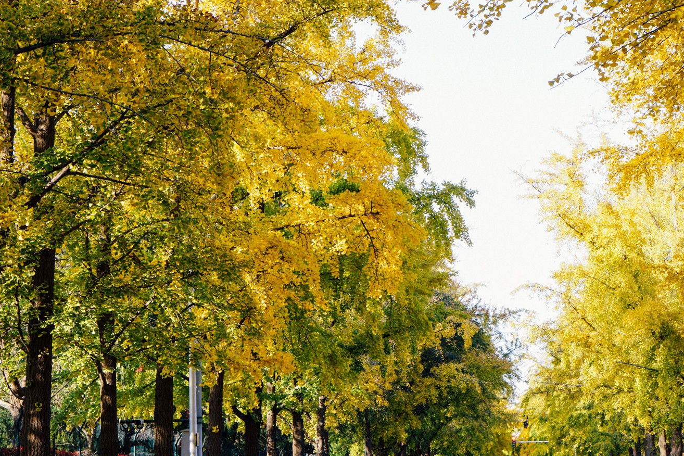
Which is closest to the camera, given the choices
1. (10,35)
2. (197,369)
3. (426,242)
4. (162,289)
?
(10,35)

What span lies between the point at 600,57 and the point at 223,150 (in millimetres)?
4693

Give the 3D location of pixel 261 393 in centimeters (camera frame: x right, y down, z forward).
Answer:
(-187, 383, 2447)

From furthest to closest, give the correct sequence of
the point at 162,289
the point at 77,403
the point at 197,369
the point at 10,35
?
the point at 77,403, the point at 197,369, the point at 162,289, the point at 10,35

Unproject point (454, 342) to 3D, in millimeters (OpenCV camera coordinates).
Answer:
(4549, 4639, 42859)

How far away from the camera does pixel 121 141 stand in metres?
12.1

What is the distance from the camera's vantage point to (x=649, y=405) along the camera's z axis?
2932cm

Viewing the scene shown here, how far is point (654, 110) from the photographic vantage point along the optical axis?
42.7 feet

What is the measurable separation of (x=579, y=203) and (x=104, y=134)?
21.7 metres

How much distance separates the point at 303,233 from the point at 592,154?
4.92 meters

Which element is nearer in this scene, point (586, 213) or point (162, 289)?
point (162, 289)

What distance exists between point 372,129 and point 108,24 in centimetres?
988

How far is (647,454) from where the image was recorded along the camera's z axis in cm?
4459

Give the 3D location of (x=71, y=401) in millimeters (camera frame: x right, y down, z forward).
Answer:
(-5571, 3568, 21579)

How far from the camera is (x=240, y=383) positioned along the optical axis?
2050 cm

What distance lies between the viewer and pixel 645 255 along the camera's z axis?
29.0 m

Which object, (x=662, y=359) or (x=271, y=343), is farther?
(x=662, y=359)

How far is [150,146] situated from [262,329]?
509 centimetres

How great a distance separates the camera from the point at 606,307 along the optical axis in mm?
28880

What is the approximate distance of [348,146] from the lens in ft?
58.1

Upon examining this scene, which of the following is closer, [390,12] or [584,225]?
[390,12]

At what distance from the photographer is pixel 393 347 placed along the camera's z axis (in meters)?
28.8

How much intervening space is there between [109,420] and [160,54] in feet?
23.4
